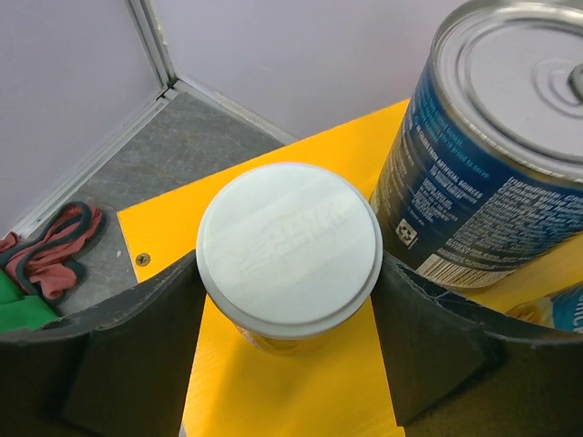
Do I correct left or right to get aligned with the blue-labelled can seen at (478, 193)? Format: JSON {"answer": "right"}
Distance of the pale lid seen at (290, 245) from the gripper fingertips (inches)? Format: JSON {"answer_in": 1.1}
